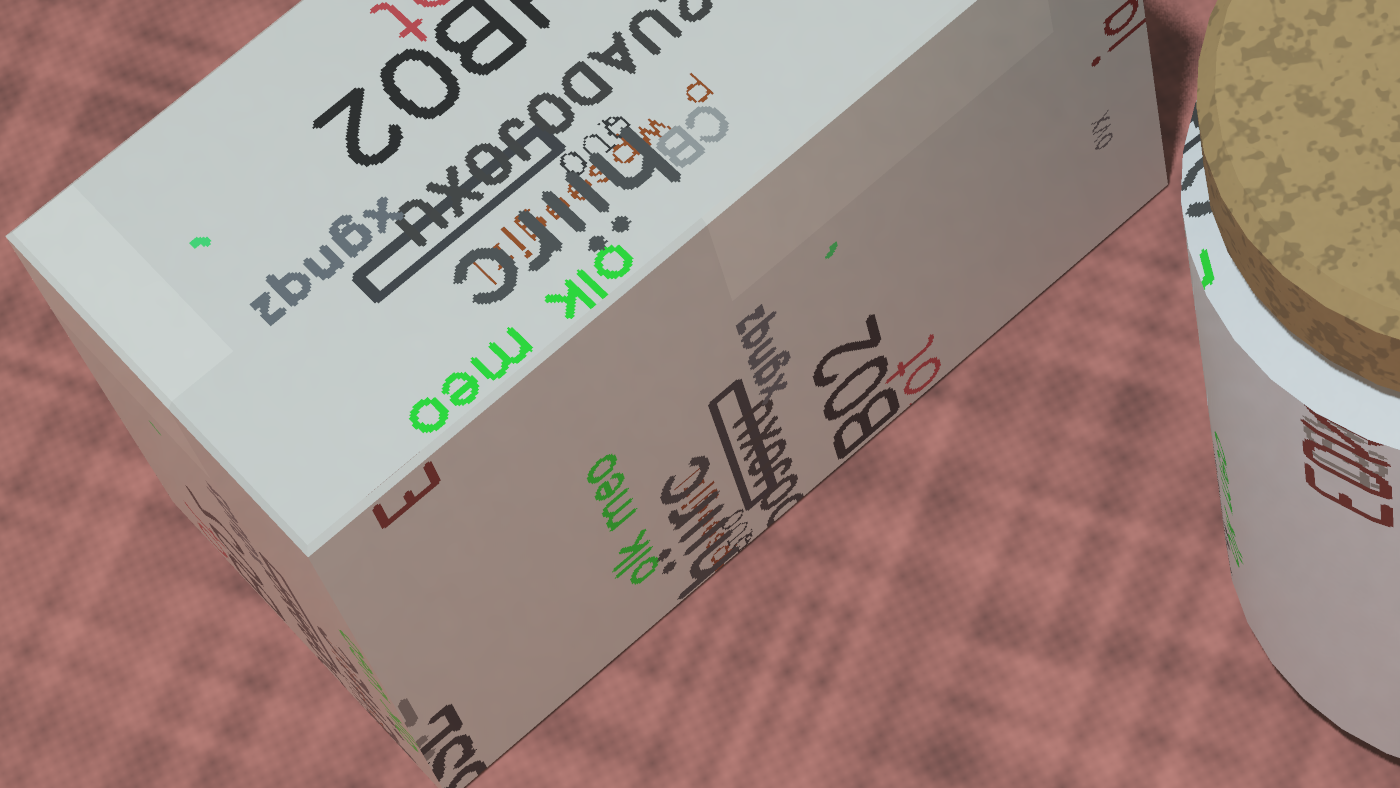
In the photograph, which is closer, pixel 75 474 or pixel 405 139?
pixel 405 139

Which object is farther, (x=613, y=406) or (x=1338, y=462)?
(x=613, y=406)

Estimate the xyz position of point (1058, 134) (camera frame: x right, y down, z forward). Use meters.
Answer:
(0.045, -0.032, 0.498)

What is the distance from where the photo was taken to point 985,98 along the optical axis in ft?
1.572

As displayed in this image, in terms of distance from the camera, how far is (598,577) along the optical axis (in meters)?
0.491

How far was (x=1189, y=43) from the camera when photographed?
538 mm

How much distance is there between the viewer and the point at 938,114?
0.474m

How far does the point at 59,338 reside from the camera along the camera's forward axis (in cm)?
54.7

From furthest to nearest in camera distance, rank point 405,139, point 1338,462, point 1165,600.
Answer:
1. point 1165,600
2. point 405,139
3. point 1338,462

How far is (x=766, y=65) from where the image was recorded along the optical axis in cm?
46.2

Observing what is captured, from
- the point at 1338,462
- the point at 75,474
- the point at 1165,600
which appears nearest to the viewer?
the point at 1338,462

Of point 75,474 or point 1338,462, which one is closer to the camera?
point 1338,462

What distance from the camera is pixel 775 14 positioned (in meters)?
0.466

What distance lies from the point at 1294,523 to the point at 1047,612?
0.066 meters

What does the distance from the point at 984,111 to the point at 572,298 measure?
6.2cm

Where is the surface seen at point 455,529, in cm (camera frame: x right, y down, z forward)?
(-2.8, 1.6, 46.0)

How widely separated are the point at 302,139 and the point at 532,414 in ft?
0.147

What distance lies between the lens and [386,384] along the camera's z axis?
0.451 meters

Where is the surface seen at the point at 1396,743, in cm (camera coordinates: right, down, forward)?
(8.3, 4.2, 47.4)

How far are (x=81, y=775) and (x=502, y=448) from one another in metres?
0.092

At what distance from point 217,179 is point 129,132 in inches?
3.83

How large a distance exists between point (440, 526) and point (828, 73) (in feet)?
0.226

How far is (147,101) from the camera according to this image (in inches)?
22.20
